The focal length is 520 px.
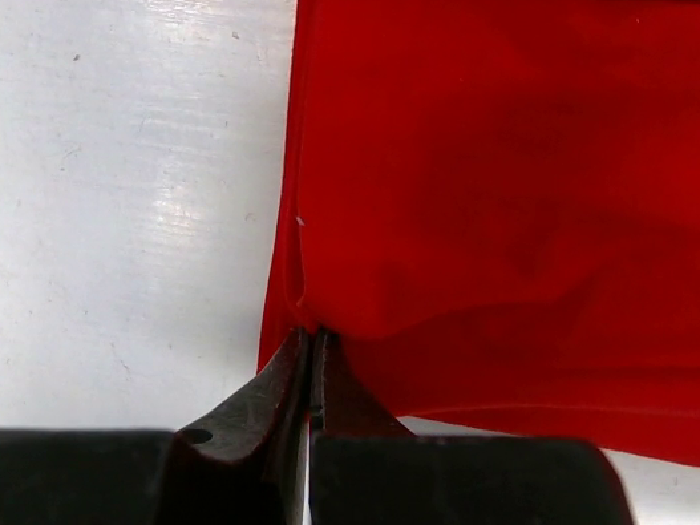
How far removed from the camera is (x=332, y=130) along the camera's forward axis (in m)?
0.13

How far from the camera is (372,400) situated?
92 mm

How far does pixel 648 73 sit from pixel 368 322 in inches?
3.45

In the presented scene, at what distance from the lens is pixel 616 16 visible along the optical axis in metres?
0.12

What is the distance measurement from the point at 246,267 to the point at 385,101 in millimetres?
59

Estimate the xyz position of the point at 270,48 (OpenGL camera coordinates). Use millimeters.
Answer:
(-20, 52, -129)

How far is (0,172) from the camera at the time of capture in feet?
0.47

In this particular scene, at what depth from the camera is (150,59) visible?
0.431 feet

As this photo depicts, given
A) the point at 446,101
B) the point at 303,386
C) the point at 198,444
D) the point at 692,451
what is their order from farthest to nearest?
the point at 692,451
the point at 446,101
the point at 303,386
the point at 198,444

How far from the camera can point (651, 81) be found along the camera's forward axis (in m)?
0.12

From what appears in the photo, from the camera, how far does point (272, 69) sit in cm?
13.0

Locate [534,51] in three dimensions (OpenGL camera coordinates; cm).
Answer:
(4.1, 4.7, -11.9)

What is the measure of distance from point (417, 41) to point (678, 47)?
0.06 meters

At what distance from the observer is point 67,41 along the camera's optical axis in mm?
131

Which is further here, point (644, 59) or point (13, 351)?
point (13, 351)

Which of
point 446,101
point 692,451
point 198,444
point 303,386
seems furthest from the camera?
point 692,451

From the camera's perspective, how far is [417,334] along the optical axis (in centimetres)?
14.2

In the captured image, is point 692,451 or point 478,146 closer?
point 478,146

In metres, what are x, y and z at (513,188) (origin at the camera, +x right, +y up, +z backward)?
(0.040, 0.018, -0.130)

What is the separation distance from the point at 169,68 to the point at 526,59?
8.6 centimetres

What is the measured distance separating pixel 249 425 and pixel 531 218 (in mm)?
87

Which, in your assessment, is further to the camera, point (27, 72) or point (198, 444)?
point (27, 72)

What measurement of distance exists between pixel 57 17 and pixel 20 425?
12.9 centimetres
